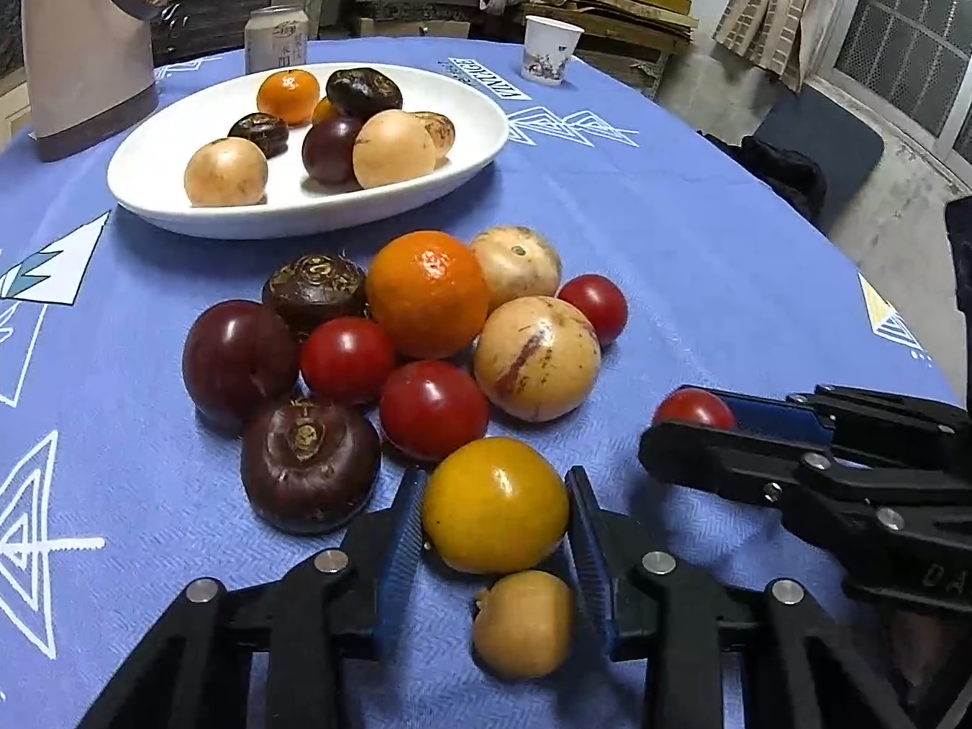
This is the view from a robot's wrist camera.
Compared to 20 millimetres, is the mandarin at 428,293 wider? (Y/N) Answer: Y
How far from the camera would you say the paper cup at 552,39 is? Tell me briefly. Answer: Close to 414 millimetres.
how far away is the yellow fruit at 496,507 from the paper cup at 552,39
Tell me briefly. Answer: Roughly 527 millimetres in a straight line.
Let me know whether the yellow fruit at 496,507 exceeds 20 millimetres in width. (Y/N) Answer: Y
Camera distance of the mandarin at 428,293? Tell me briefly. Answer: I'd say 134 millimetres.
